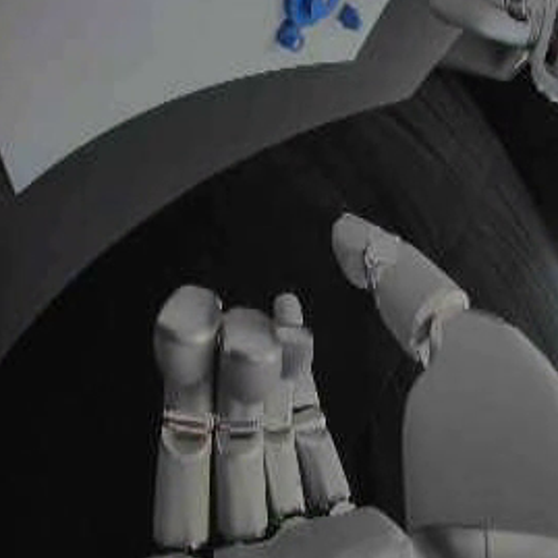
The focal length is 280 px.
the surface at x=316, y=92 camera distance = 38.8 cm
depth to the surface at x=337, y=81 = 40.2 cm
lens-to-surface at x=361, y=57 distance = 38.5 cm
